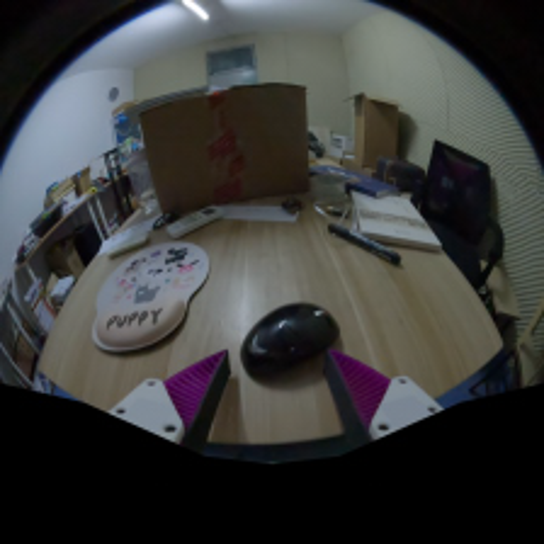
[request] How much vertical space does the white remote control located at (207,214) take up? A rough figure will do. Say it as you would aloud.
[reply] two centimetres
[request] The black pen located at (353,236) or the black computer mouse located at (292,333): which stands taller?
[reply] the black computer mouse
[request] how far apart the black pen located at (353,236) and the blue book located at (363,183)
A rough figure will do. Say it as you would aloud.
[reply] thirty centimetres
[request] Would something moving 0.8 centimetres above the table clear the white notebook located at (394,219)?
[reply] no
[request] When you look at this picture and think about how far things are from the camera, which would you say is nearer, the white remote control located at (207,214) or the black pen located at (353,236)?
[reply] the black pen
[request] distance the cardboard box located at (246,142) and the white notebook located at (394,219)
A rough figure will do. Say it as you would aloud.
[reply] thirty-eight centimetres
